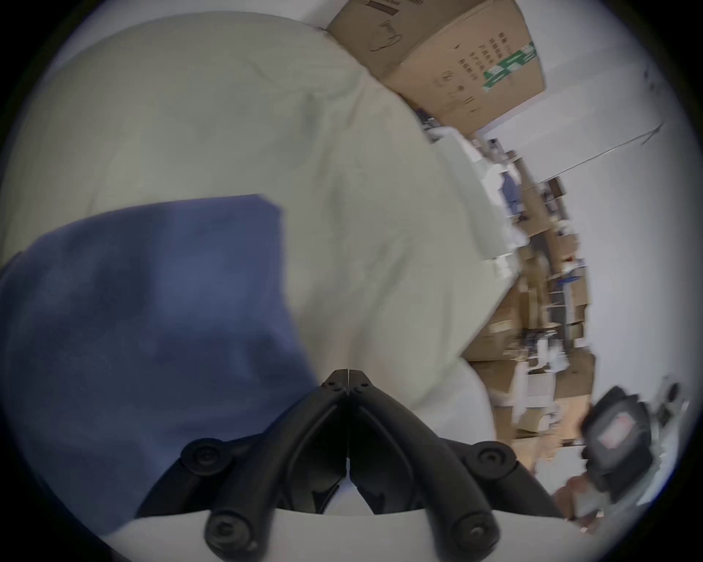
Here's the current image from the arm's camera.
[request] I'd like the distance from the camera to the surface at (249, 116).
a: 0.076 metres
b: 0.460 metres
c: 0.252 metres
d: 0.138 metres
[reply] d
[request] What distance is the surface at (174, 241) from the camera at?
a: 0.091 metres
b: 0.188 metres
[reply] a
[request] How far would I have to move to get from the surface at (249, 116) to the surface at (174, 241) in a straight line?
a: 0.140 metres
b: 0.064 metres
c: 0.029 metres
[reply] a
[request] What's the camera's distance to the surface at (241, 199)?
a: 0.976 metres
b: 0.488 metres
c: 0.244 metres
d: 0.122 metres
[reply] d
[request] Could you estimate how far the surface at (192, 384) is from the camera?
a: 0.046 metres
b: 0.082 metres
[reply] b
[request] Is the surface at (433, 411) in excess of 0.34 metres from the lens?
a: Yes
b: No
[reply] b
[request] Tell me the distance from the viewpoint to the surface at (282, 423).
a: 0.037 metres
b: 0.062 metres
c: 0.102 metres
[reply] b
